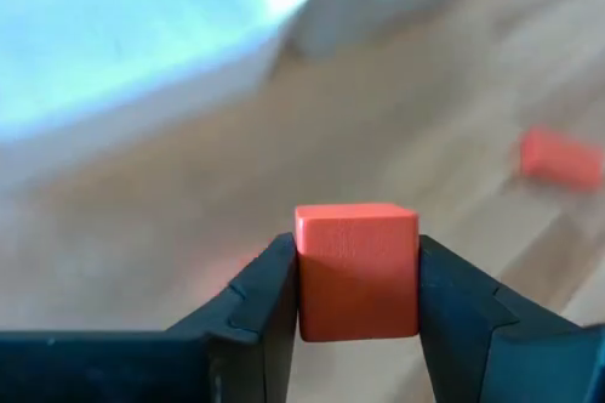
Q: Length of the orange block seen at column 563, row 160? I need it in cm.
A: 6.3 cm
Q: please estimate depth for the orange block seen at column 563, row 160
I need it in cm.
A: 28.1 cm
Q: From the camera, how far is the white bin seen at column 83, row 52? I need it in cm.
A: 22.2 cm
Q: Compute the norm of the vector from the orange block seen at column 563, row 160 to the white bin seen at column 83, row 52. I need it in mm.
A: 321 mm
